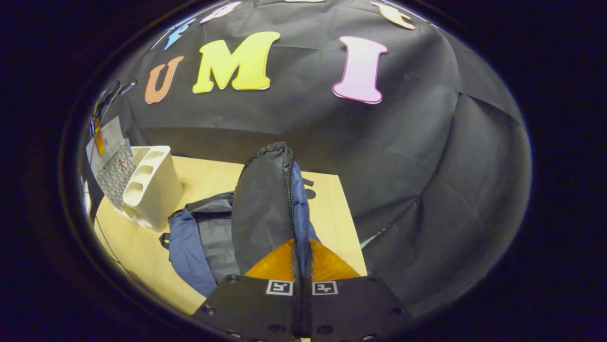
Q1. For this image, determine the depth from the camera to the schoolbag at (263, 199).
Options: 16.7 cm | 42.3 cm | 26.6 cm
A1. 16.7 cm

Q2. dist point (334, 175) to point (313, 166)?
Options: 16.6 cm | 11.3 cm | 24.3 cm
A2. 11.3 cm

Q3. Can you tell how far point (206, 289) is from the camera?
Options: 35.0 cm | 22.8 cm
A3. 22.8 cm

